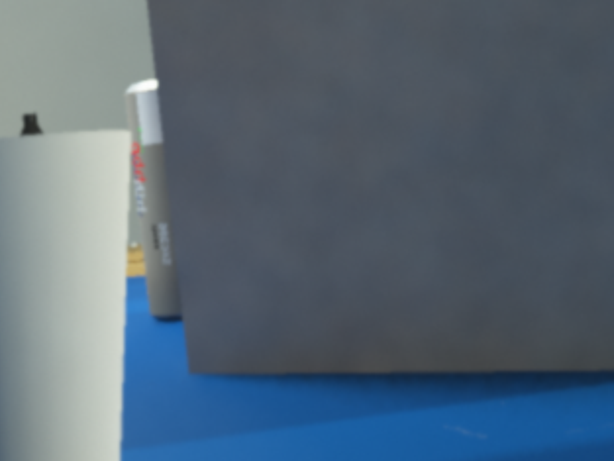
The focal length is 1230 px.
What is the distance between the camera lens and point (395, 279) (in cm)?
44.7

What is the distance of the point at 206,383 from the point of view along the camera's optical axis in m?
0.466

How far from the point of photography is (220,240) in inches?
18.89

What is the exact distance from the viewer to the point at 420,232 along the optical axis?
0.440 meters

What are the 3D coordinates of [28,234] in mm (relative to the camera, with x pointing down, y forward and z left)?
(1, 268, 62)

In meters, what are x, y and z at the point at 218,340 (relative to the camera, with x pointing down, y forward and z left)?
(0.044, 0.485, 0.035)

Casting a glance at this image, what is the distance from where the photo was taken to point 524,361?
1.401 feet

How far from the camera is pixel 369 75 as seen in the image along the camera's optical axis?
444 mm

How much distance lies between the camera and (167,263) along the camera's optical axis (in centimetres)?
67.3

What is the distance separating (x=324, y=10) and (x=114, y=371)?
19.8 cm

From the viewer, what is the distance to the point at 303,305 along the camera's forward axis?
1.527 ft

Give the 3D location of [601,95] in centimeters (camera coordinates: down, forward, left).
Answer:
(-4.4, 40.6, -9.5)

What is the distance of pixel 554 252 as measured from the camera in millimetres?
419
